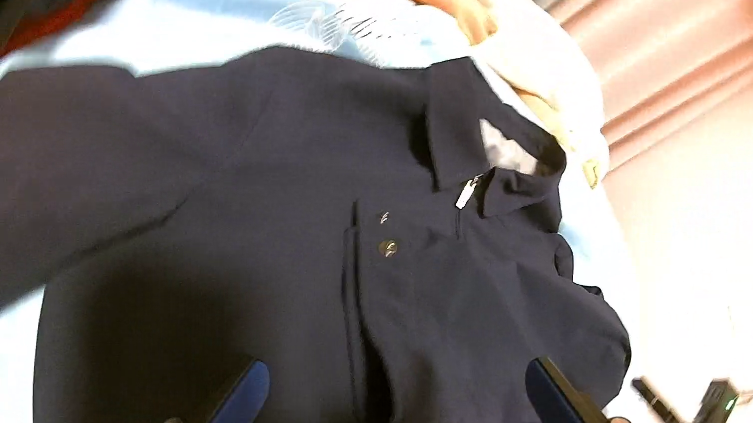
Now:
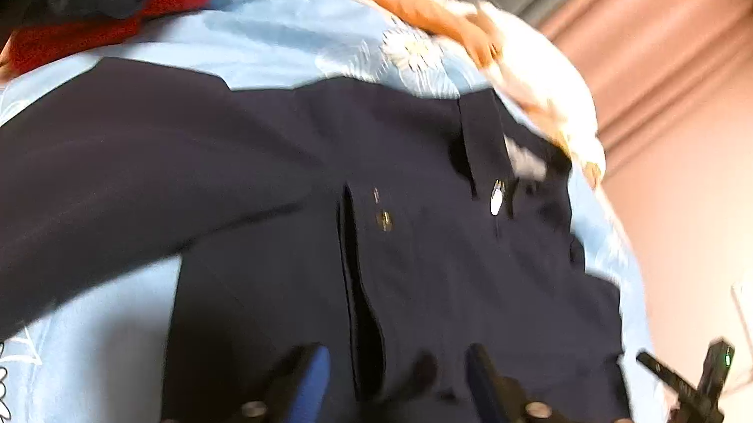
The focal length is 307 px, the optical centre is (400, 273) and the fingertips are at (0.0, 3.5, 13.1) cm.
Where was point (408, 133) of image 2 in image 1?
[356, 114]
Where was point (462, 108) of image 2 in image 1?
[429, 80]
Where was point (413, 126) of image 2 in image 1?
[361, 104]
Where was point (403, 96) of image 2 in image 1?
[356, 67]
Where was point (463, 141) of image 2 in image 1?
[426, 123]
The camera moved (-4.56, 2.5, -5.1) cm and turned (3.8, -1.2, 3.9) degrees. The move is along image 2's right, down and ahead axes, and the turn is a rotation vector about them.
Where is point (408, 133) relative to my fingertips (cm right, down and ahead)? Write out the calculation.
Match in image 1: (356, 114)
Lens distortion: too large to triangulate
Estimated depth ~ 25.0 cm
Right of the camera ~ 0.8 cm
Down from the camera ~ -12.4 cm
From the fingertips = (right, down, depth) - fingertips = (0.8, -12.4, 25.0) - (0.0, 3.5, 13.1) = (0.8, -15.9, 11.9) cm
Would the fingertips close on that exact spot? no
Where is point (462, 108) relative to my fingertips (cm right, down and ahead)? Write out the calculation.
Match in image 1: (429, 80)
Lens distortion: too large to triangulate
Estimated depth ~ 27.9 cm
Right of the camera ~ 6.4 cm
Down from the camera ~ -17.1 cm
From the fingertips = (right, down, depth) - fingertips = (6.4, -17.1, 27.9) - (0.0, 3.5, 13.1) = (6.4, -20.6, 14.8) cm
Would the fingertips close on that exact spot? no
